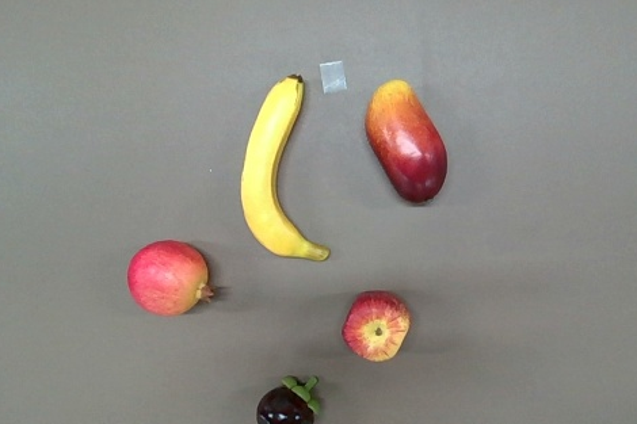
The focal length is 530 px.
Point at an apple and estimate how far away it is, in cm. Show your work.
Pixel: (377, 319)
Endpoints: (360, 356), (392, 293)
Size in pixels = √((392 - 360)² + (356 - 293)²) = 71 px
True size ≈ 7.0 cm
Depth = focal length · true size / size in pixels = 530 · 7.0 / 71 = 52.3 cm
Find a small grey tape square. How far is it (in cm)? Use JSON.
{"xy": [332, 75], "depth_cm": 54.0}
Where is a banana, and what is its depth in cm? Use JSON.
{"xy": [266, 218], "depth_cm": 53.3}
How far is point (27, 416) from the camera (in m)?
0.610
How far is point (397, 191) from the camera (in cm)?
52.4
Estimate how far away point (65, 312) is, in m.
0.589
